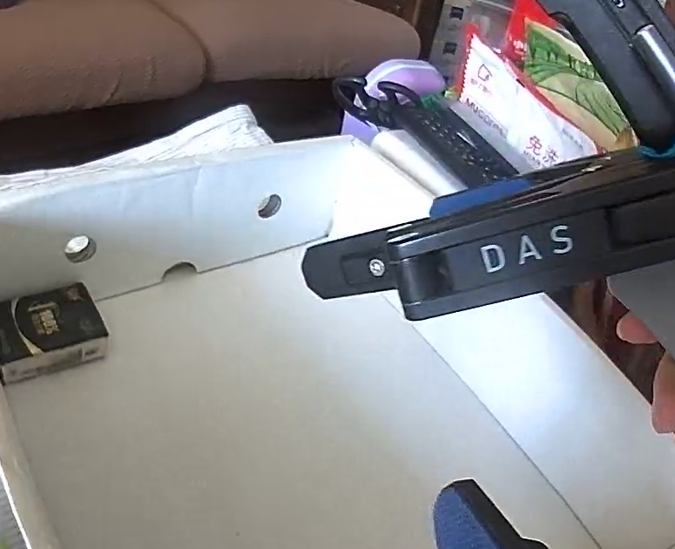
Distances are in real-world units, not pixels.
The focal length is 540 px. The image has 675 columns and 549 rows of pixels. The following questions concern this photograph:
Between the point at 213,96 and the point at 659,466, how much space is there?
37.99 inches

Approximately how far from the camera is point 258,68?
1032mm

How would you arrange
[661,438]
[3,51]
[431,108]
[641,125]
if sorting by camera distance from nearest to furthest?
1. [641,125]
2. [661,438]
3. [431,108]
4. [3,51]

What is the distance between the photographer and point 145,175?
0.316m

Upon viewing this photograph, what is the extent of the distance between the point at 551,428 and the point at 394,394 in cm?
11.4

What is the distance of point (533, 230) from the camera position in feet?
0.359

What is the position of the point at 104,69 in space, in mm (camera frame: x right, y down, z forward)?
(-382, -364, 816)

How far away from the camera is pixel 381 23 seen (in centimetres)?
122.8

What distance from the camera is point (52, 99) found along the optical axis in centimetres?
77.7

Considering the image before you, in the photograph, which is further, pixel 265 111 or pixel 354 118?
pixel 265 111

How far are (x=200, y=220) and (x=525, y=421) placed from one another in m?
0.268

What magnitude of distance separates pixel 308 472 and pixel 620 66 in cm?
26.4

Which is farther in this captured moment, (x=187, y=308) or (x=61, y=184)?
(x=187, y=308)

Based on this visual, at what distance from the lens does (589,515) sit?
316 mm

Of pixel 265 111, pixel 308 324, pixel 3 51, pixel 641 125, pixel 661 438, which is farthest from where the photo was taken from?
pixel 265 111

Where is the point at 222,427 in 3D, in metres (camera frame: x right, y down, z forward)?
(-0.067, 0.091, 0.305)

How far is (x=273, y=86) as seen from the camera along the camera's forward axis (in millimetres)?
1084

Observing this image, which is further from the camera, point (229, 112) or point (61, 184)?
point (229, 112)

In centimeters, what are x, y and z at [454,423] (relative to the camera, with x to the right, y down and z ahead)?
(8.4, 10.0, 35.7)

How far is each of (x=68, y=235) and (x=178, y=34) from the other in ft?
2.537

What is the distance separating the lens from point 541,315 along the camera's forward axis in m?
0.326

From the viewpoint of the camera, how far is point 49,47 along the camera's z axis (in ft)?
2.512

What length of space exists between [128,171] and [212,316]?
0.392 feet
